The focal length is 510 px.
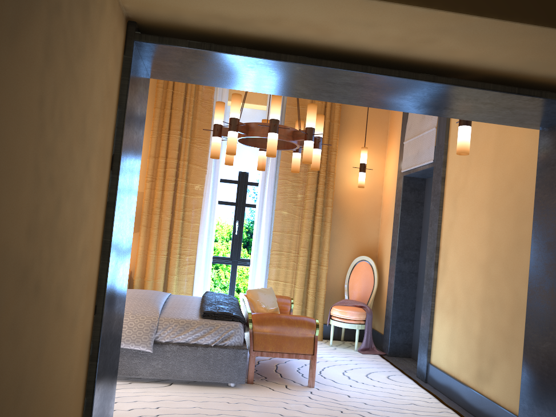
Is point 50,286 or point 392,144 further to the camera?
point 392,144

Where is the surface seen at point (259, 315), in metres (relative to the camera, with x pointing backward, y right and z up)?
(-4.29, -0.16, -0.91)

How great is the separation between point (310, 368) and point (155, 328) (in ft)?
4.48

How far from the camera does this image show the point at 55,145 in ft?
5.04

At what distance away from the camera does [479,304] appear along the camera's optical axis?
4.14 m

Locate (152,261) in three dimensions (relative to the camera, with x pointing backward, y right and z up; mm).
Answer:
(-6263, -1546, -654)

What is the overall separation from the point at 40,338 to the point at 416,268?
510 cm

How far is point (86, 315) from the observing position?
214 cm

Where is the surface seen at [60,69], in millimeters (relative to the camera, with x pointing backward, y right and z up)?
(-1521, -647, 414)

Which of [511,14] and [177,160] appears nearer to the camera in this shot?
[511,14]

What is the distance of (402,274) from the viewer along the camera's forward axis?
603cm

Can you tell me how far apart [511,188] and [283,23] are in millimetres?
2488

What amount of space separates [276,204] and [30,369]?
514 cm

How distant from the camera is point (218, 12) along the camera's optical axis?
7.19ft

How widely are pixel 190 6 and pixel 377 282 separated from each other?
496 cm

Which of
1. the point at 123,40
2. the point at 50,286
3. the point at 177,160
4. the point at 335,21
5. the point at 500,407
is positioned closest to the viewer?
the point at 50,286

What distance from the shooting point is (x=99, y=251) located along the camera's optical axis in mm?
2260

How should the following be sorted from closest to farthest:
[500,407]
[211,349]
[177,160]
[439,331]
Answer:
1. [500,407]
2. [211,349]
3. [439,331]
4. [177,160]

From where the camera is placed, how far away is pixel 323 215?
6.63 m

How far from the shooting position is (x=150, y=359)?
4030 mm

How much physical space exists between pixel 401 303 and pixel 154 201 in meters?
3.27

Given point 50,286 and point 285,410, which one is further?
point 285,410

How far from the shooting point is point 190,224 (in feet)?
21.0
